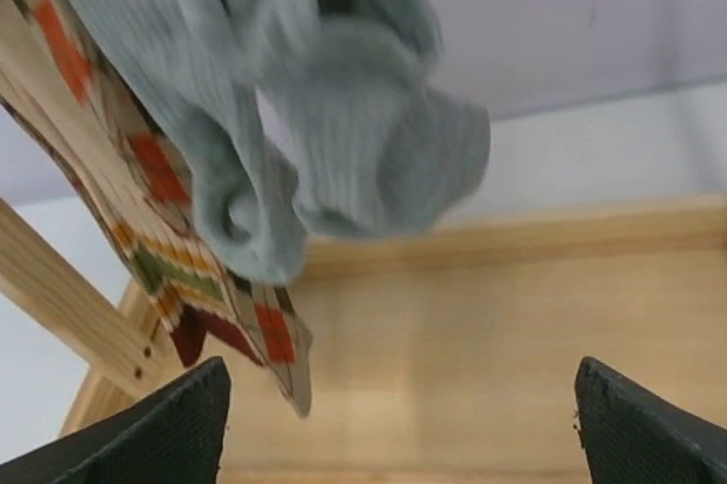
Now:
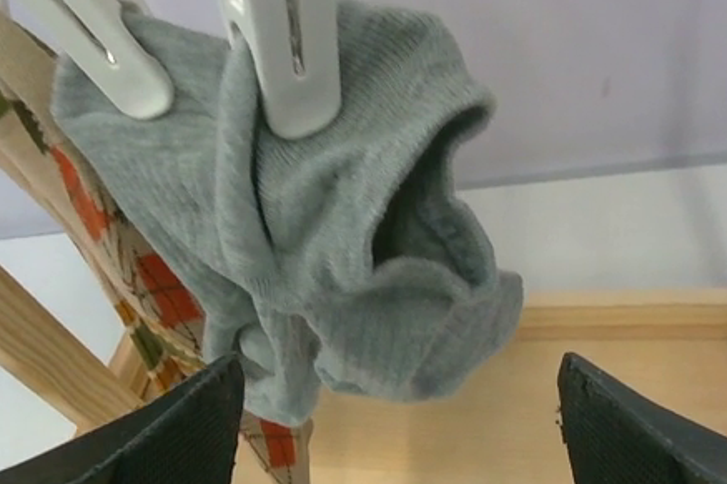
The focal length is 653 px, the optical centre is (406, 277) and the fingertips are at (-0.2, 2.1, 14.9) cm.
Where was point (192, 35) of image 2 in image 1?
out of view
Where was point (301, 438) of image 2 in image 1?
[300, 344]
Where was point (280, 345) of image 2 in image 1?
[260, 181]
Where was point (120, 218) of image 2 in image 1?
[102, 66]
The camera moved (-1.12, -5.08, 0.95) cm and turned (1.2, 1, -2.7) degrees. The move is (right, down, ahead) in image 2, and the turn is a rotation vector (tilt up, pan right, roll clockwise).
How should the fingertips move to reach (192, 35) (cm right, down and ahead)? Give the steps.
In image 1: out of view, so can't triangulate
Estimated depth ~ 14.5 cm
Right of the camera = (x - centre x) * depth / focal length = (192 - 406) * 14.5 / 653 = -4.8 cm
Down from the camera = (y - centre y) * depth / focal length = (35 - 277) * 14.5 / 653 = -5.4 cm
From the fingertips = (right, down, depth) - fingertips = (-4.8, -5.4, 14.5) - (-0.2, 2.1, 14.9) = (-4.6, -7.5, -0.4) cm
Is that point where the fingertips would close? no
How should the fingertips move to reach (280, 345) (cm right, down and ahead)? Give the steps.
In image 1: (260, 181)
Lens distortion: small
Corrected for the turn = (260, 181) rotated by (-1.2, -1, 2.7) degrees = (253, 188)
Parallax in y = 188 - 345 = -157 px
Pixels from centre = 188 - 277 = -89 px
Depth = (focal length * move down - pixels from centre * move ahead) / parallax = (653 * (-5.08) - (-89) * 0.95) / (-157) = (-3317.24 - (-84.55)) / (-157) = -3232.69 / (-157) = 20.6 cm
Right of the camera = (x - centre x) * depth / focal length = (280 - 406) * 20.6 / 653 = -4.0 cm
Down from the camera = (y - centre y) * depth / focal length = (345 - 277) * 20.6 / 653 = 2.1 cm
From the fingertips = (right, down, depth) - fingertips = (-4.0, 2.1, 20.6) - (-0.2, 2.1, 14.9) = (-3.8, 0.0, 5.7) cm
Is that point where the fingertips would close? no
